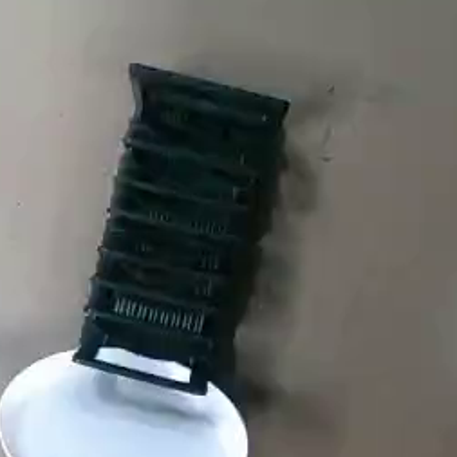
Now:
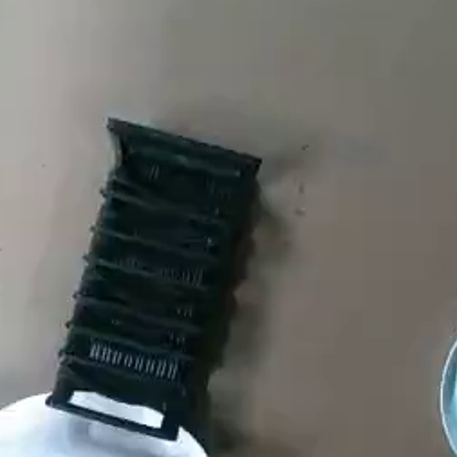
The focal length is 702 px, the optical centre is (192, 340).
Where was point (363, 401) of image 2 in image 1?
[393, 352]
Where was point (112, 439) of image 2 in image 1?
[140, 394]
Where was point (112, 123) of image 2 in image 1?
[134, 69]
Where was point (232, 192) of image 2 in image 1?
[257, 138]
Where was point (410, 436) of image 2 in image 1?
[441, 386]
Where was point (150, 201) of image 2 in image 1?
[173, 149]
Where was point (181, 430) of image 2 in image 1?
[209, 385]
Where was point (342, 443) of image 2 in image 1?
[372, 394]
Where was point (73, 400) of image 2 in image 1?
[99, 356]
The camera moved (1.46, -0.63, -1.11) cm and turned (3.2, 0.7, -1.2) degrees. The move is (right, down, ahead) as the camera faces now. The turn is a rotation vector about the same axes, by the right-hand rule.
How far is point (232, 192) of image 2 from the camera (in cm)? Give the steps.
Same point in image 1: (257, 138)
Lens distortion: small
Without the rotation = (257, 138) rotated by (-3.2, -0.7, 1.2) degrees = (251, 181)
Disparity in x = 251 - 232 = 19 px
Pixels from centre = 251 - 192 = 59 px
Depth = (focal length × move right - pixels from centre × move ahead) / disparity = (702 × 1.46 - 59 × (-1.11)) / 19 = (1024.92 - (-65.49)) / 19 = 1090.41 / 19 = 57.4 cm
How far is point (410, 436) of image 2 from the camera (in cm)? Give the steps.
Same point in image 1: (441, 386)
Lens distortion: small
Without the rotation = (441, 386) rotated by (-3.2, -0.7, 1.2) degrees = (431, 430)
Disparity in x = 431 - 410 = 21 px
Pixels from centre = 431 - 192 = 239 px
Depth = (focal length × move right - pixels from centre × move ahead) / disparity = (702 × 1.46 - 239 × (-1.11)) / 21 = (1024.92 - (-265.29)) / 21 = 1290.21 / 21 = 61.4 cm
